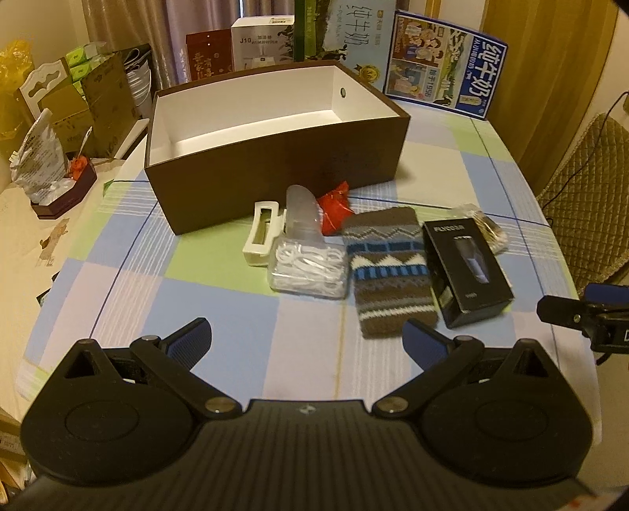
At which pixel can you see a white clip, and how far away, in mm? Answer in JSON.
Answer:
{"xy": [261, 232], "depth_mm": 346}

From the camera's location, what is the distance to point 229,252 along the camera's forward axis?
13.93 inches

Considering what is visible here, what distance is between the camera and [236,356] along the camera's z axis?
274 mm

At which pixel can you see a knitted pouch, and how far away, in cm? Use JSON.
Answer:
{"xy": [391, 271], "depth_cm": 29.7}

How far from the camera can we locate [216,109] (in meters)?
0.477

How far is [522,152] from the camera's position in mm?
763

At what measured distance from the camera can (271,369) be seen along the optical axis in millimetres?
268

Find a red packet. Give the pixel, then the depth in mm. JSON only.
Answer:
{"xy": [334, 206], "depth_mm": 363}

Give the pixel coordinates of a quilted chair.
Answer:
(585,173)

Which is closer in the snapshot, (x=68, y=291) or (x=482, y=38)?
(x=68, y=291)

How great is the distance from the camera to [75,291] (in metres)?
0.304

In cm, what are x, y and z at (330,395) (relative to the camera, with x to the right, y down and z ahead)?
(2.2, 13.9, 25.2)

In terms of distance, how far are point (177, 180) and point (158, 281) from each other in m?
0.124

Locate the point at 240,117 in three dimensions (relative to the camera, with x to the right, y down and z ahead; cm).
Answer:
(-13.0, -25.2, 51.2)

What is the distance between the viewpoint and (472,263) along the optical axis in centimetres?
29.5

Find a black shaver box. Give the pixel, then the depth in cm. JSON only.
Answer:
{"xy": [466, 269], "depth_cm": 29.0}

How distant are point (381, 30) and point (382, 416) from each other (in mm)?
644

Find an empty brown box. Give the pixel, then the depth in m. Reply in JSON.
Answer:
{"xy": [274, 177], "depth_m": 0.354}

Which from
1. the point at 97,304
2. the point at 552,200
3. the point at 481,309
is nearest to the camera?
the point at 481,309

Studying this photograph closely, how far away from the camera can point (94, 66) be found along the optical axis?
2.823ft

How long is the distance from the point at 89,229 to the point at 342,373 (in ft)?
1.392

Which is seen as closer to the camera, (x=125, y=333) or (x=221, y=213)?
(x=125, y=333)

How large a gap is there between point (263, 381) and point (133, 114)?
57.81 inches
